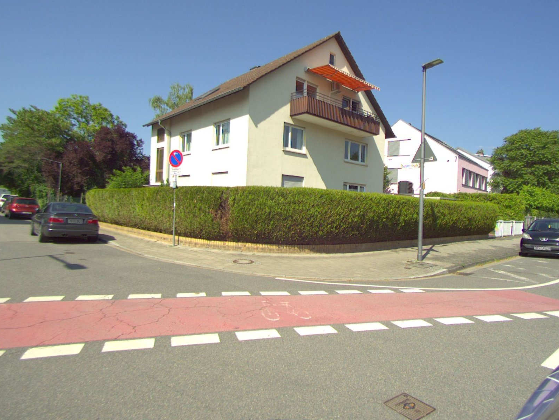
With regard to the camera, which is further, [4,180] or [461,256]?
[4,180]

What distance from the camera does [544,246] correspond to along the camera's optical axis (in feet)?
42.6

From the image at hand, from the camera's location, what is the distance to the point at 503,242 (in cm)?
1768

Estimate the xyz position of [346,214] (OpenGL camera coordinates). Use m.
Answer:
(2.04, -0.13, -10.63)

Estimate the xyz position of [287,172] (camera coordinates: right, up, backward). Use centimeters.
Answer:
(44, 198, -1915)

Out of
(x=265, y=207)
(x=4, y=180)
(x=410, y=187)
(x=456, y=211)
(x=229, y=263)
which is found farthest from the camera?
(x=4, y=180)

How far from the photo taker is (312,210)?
1017 cm

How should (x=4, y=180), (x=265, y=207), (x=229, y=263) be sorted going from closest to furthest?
(x=229, y=263), (x=265, y=207), (x=4, y=180)

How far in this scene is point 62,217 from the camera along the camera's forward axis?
11524 millimetres

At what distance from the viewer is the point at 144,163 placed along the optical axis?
38.4 meters

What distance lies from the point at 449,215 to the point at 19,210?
26.2 metres

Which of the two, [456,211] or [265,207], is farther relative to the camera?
[456,211]

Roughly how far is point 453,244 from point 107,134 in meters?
34.1

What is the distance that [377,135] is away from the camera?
24846 mm

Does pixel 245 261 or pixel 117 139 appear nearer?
pixel 245 261

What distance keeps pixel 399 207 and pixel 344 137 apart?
10890 millimetres

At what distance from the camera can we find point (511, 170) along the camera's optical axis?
4234cm

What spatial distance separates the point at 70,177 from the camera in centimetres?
3455

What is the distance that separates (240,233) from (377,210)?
453 cm

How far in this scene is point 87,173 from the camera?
3655cm

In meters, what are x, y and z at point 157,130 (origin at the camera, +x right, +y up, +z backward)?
(-8.95, 5.62, -25.35)

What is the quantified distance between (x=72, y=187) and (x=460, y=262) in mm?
36225

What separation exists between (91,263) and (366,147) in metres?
20.1
